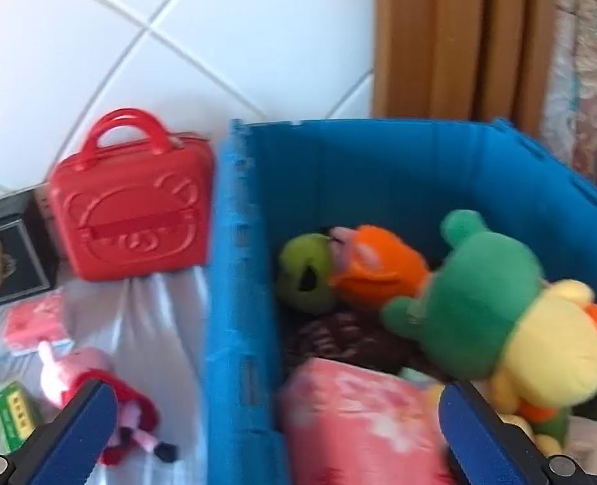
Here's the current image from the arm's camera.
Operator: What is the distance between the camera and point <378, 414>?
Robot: From where the picture was taken, point <378, 414> is about 0.183 metres away.
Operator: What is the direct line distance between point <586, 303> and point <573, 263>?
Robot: The distance from point <586, 303> to point <573, 263> is 0.162 metres.
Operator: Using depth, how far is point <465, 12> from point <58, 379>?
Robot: The segment joining point <465, 12> and point <58, 379> has a length of 0.919 metres.
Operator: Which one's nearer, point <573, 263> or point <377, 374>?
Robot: Looking at point <573, 263> and point <377, 374>, the camera sits closer to point <377, 374>.
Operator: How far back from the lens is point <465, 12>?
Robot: Looking through the camera, point <465, 12> is about 0.635 metres away.
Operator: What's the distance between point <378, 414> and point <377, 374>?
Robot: The distance from point <378, 414> to point <377, 374> is 0.032 metres.
